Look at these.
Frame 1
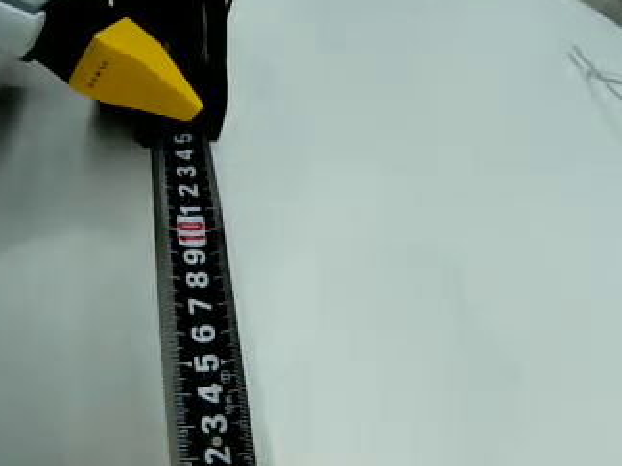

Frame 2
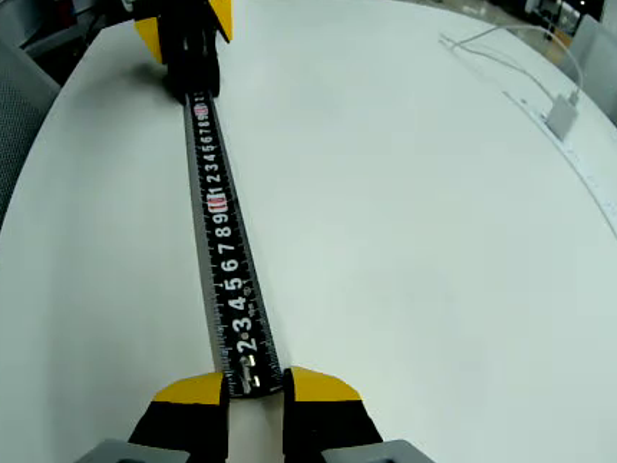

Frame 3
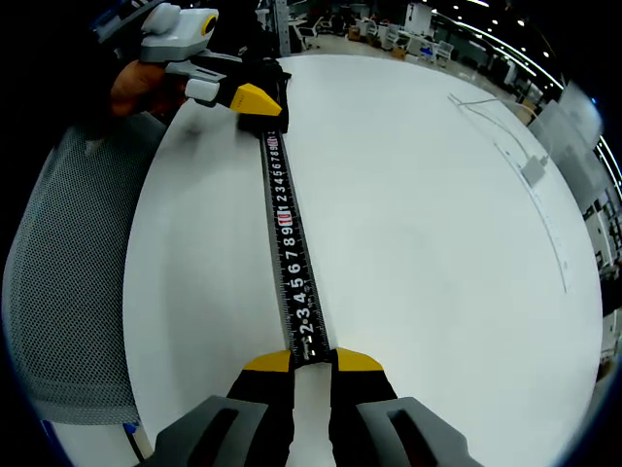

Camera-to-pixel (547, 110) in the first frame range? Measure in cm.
about 25.3 centimeters
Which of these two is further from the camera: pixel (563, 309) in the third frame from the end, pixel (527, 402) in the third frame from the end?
pixel (563, 309) in the third frame from the end
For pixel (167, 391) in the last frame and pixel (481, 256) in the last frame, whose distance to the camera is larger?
pixel (481, 256) in the last frame
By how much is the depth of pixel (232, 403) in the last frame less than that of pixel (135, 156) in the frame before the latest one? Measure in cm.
14.3 centimeters
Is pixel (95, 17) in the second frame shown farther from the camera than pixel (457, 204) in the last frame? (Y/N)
Y
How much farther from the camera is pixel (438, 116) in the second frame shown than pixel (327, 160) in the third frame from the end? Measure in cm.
6.4 centimeters
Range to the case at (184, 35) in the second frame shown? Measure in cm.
about 20.2 centimeters
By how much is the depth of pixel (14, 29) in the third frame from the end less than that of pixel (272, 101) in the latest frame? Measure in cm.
6.3 centimeters
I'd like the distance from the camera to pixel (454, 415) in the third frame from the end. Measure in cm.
about 13.9 centimeters
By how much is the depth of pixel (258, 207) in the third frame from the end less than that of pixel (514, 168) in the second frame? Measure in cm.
6.1 centimeters
